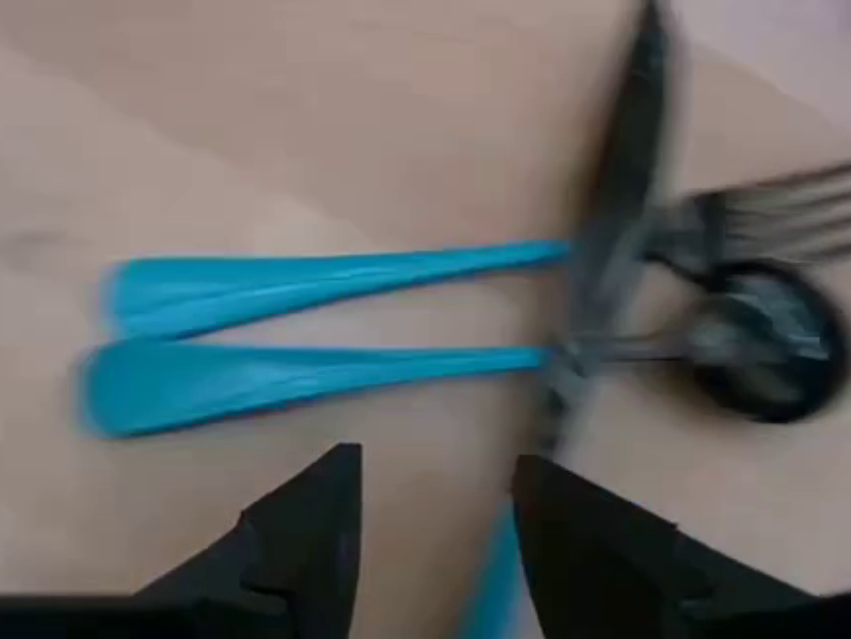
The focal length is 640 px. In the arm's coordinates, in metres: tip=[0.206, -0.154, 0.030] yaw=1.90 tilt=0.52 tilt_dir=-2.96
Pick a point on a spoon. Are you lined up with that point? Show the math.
Spoon: pixel (763, 344)
Spot straight below the gripper: (411, 460)
Gap right in the image: about 0.086 m
Gap up in the image: about 0.028 m
Image right, in the arm's axes = (cos(yaw), sin(yaw)) = (cos(1.90), sin(1.90)) = (-0.323, 0.946)
Image up, in the arm's axes = (-sin(yaw), cos(yaw)) = (-0.946, -0.323)
Move = gap right * image right + gap up * image up = 0.086 * (-0.323, 0.946) + 0.028 * (-0.946, -0.323) = (-0.054, 0.072) m
New position = tip + move = (0.206, -0.154) + (-0.054, 0.072) = (0.152, -0.082) m
Distance to move = sqrt((-0.054)^2 + 0.072^2) = 0.090 m
Lined up (within 0.02 m)? 0.090 >= 0.02, so no
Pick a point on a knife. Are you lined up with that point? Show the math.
Knife: pixel (614, 216)
Spot straight below the gripper: (411, 460)
Gap right in the image: about 0.049 m
Gap up in the image: about 0.059 m
Image right, in the arm's axes = (cos(yaw), sin(yaw)) = (cos(1.90), sin(1.90)) = (-0.323, 0.946)
Image up, in the arm's axes = (-sin(yaw), cos(yaw)) = (-0.946, -0.323)
Move = gap right * image right + gap up * image up = 0.049 * (-0.323, 0.946) + 0.059 * (-0.946, -0.323) = (-0.072, 0.027) m
New position = tip + move = (0.206, -0.154) + (-0.072, 0.027) = (0.134, -0.127) m
Distance to move = sqrt((-0.072)^2 + 0.027^2) = 0.077 m
Lined up (within 0.02 m)? 0.077 >= 0.02, so no
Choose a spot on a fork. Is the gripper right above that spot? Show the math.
Fork: pixel (814, 196)
Spot straight below the gripper: (411, 460)
Gap right in the image: about 0.113 m
Gap up in the image: about 0.072 m
Image right, in the arm's axes = (cos(yaw), sin(yaw)) = (cos(1.90), sin(1.90)) = (-0.323, 0.946)
Image up, in the arm's axes = (-sin(yaw), cos(yaw)) = (-0.946, -0.323)
Move = gap right * image right + gap up * image up = 0.113 * (-0.323, 0.946) + 0.072 * (-0.946, -0.323) = (-0.105, 0.084) m
New position = tip + move = (0.206, -0.154) + (-0.105, 0.084) = (0.101, -0.070) m
Distance to move = sqrt((-0.105)^2 + 0.084^2) = 0.134 m
Lined up (within 0.02 m)? 0.134 >= 0.02, so no
